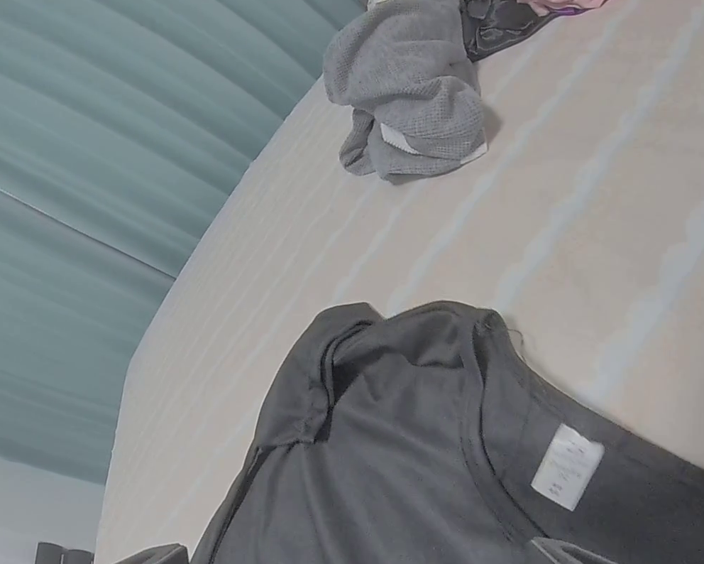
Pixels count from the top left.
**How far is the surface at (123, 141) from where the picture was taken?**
Roughly 1.236 m from the viewpoint.

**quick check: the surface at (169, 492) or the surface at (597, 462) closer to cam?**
The surface at (597, 462) sits closer.

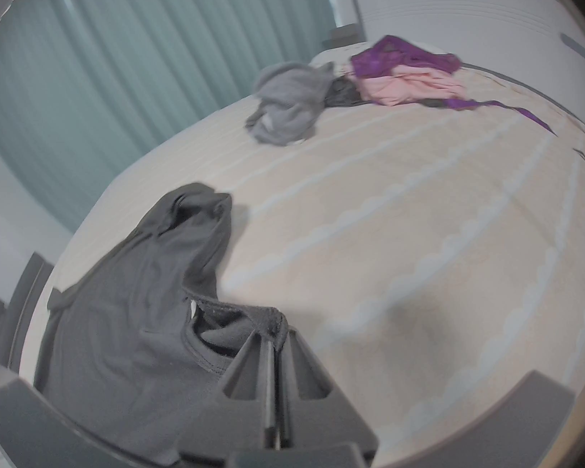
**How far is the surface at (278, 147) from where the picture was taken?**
Roughly 0.302 m from the viewpoint.

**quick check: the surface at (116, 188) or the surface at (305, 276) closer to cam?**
The surface at (305, 276) sits closer.

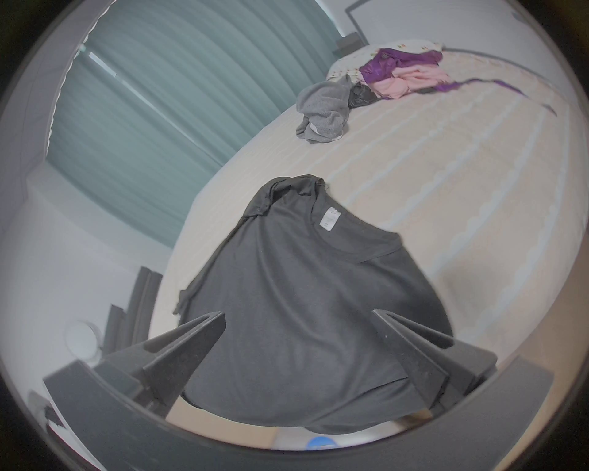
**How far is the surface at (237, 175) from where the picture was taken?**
Roughly 0.712 m from the viewpoint.

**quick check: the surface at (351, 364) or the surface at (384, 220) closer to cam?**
The surface at (351, 364) sits closer.

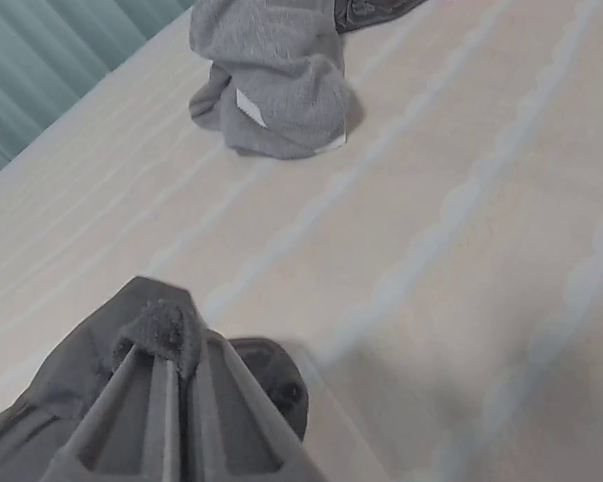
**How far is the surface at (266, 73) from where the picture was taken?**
Roughly 0.268 m from the viewpoint.

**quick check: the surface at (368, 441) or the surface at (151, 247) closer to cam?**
The surface at (368, 441) sits closer.

